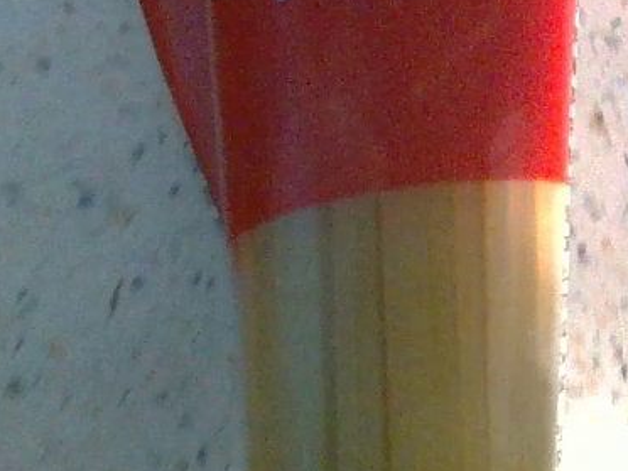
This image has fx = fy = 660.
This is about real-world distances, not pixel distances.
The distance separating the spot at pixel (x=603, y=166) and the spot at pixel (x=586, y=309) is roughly 2.7 cm.
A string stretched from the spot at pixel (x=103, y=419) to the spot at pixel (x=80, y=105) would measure 5.1 cm.
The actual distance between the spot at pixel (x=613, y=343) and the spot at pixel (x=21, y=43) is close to 11.5 cm.
